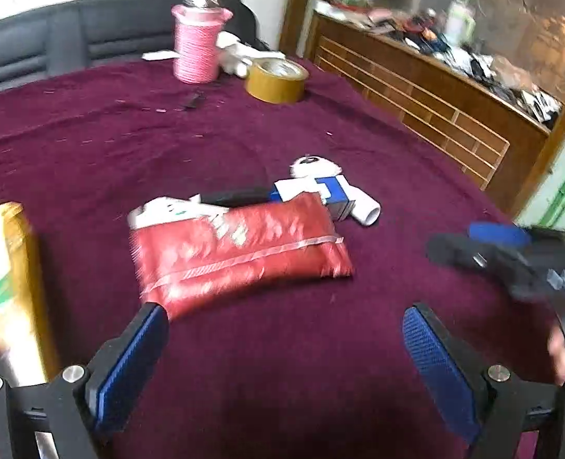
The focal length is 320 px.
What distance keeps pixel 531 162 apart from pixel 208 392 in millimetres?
1060

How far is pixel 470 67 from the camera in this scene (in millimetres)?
844

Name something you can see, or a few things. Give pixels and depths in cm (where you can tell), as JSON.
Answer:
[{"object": "black sofa", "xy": [1, 54]}, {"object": "white tube", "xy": [363, 209], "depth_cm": 32.3}, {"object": "pink covered bottle", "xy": [197, 43], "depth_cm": 47.7}, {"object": "maroon tablecloth", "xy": [90, 147], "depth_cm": 34.7}, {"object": "brown tape roll", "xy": [277, 80], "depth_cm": 49.9}, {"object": "red foil pouch", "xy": [235, 257], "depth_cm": 23.9}]

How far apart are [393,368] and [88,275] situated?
259mm

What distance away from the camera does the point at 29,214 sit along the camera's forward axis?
0.829 feet

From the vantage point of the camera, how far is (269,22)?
169.0cm

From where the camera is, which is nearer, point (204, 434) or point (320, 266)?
point (204, 434)

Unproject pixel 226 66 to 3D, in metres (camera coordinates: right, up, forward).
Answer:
(-0.115, 0.331, 0.582)

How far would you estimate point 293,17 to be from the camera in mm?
1487

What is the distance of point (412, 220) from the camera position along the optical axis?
36.5 cm

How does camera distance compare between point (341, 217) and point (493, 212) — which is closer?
point (341, 217)

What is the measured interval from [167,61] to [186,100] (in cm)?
21.7

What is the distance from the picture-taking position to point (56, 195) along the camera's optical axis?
0.280m

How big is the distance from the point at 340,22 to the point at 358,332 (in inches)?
54.09

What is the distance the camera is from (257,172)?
1.226ft

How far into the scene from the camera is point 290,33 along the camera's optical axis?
1547 millimetres

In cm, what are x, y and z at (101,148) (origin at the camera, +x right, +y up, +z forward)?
(-23.1, 10.1, 35.0)

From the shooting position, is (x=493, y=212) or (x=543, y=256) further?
(x=493, y=212)
